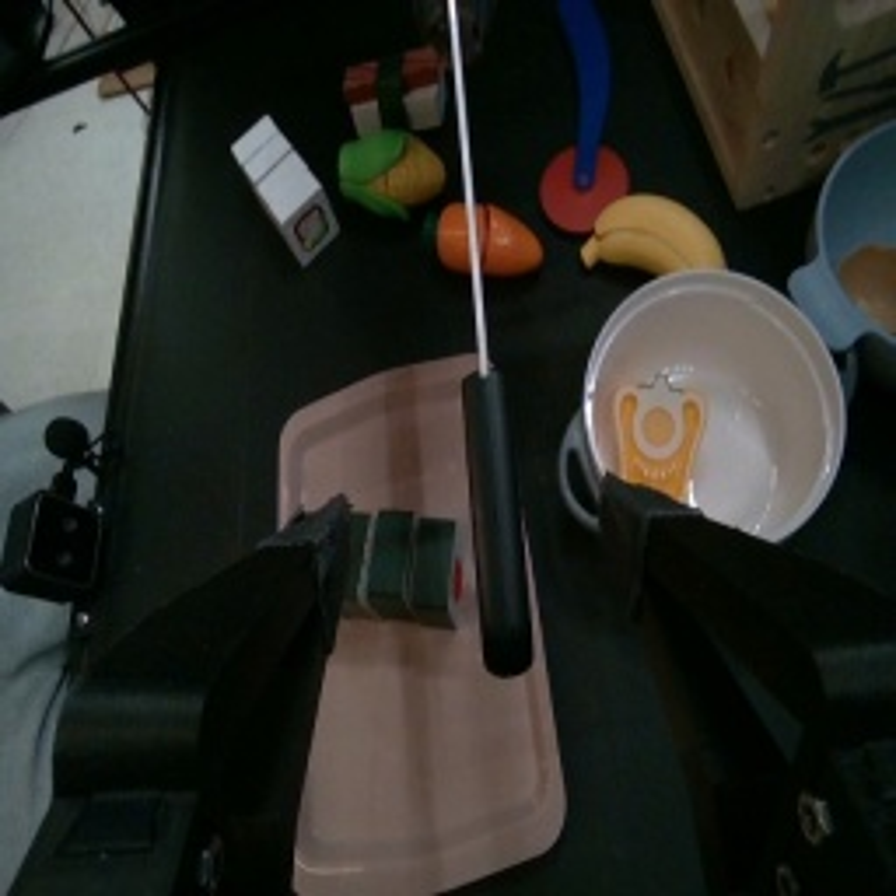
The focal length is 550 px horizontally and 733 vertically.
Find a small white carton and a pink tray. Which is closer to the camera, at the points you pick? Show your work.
Small white carton: pixel (281, 187), depth: about 43.8 cm
Pink tray: pixel (351, 754), depth: about 31.0 cm
Compare the depths: 31.0 < 43.8
Answer: pink tray
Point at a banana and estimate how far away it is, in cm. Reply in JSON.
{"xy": [656, 239], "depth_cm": 34.1}
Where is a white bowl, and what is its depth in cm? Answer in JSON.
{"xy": [719, 407], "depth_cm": 30.4}
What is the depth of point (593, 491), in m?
0.28
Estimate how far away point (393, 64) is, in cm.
48.6
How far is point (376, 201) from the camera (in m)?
0.43
